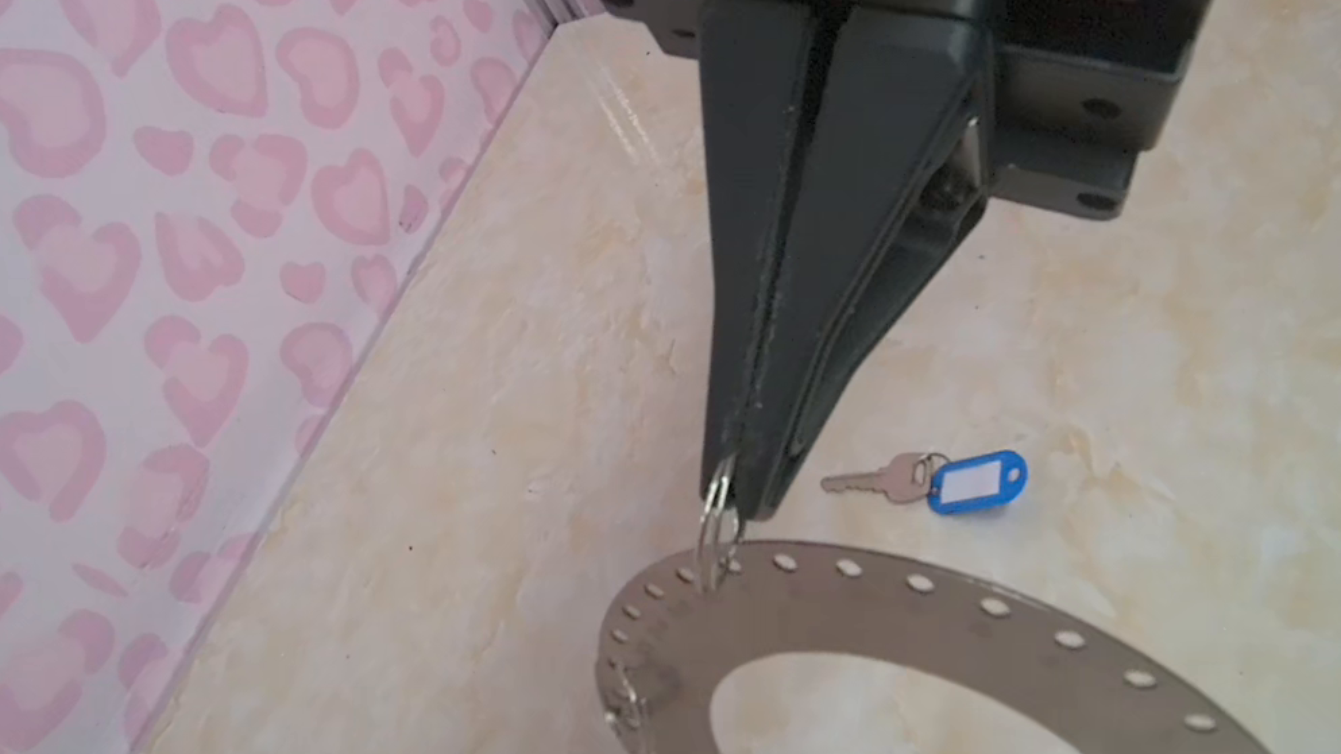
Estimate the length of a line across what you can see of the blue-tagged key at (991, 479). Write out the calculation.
True size ≈ 4.3 cm
Edges: (929, 494), (1027, 472)
Apparent size = √((1027 − 929)² + (494 − 472)²) = 100 px
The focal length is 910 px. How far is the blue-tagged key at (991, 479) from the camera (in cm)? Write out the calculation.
Distance = focal length × true size ÷ apparent size = 910 × 4.3 ÷ 100 = 39.1 cm
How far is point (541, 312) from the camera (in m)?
0.612
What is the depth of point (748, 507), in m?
0.152
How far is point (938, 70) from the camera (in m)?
0.132
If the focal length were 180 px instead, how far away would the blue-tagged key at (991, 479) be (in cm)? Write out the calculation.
Distance = focal length × true size ÷ apparent size = 180 × 4.3 ÷ 100 = 7.7 cm
